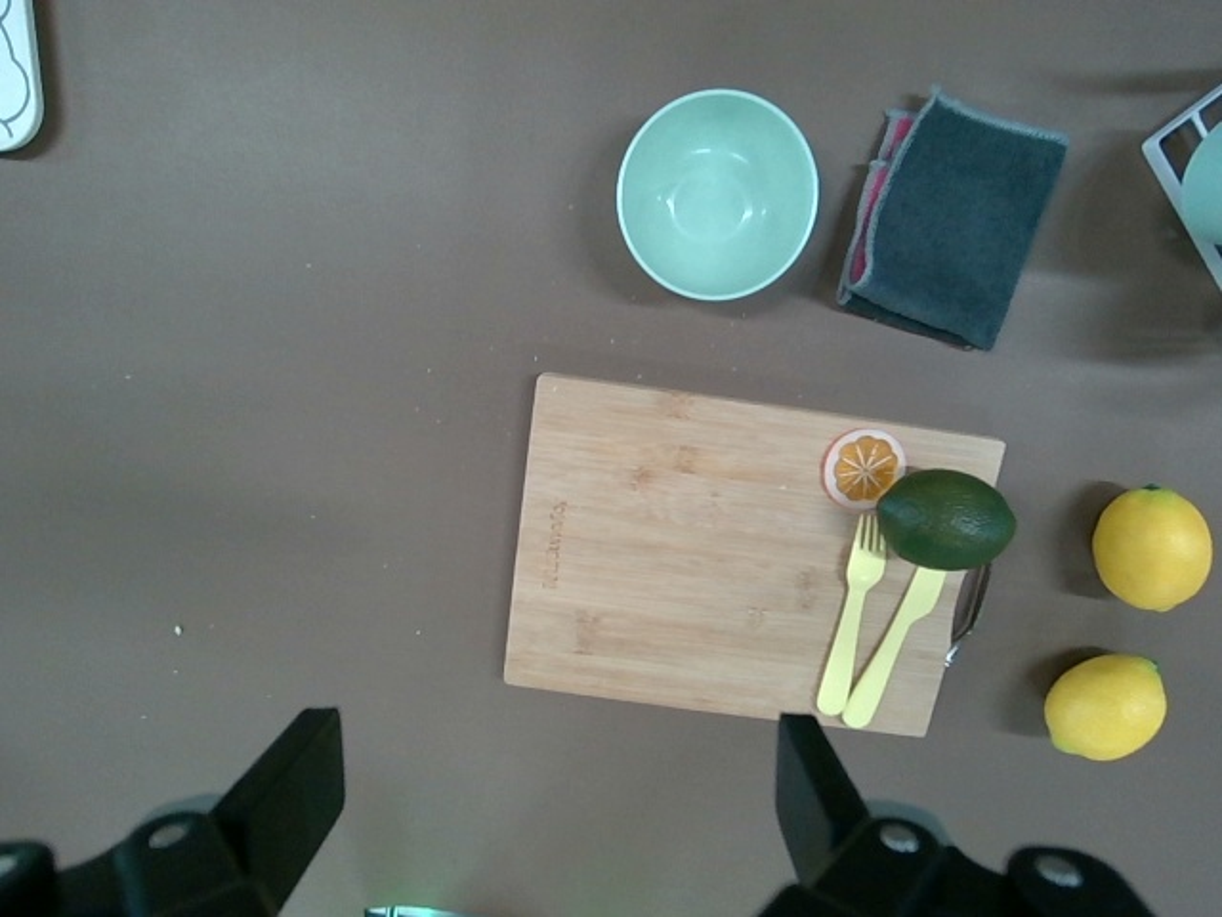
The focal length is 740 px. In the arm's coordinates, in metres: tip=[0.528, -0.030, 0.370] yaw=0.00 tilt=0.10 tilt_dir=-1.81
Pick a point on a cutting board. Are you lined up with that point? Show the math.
Cutting board: pixel (684, 535)
Where the gripper would land: (606, 436)
Error right in the image: about 0.054 m
Error up in the image: about -0.073 m
Image right, in the arm's axes = (cos(yaw), sin(yaw)) = (cos(0.00), sin(0.00)) = (1.000, 0.000)
Image up, in the arm's axes = (-sin(yaw), cos(yaw)) = (0.000, 1.000)
Move = error right * image right + error up * image up = 0.054 * (1.000, 0.000) + (-0.073) * (0.000, 1.000) = (0.054, -0.073) m
Goal = tip + move = (0.528, -0.030) + (0.054, -0.073) = (0.582, -0.103) m
Distance to move = sqrt(0.054^2 + (-0.073)^2) = 0.091 m
Lined up (within 0.02 m)? 0.091 >= 0.02, so no
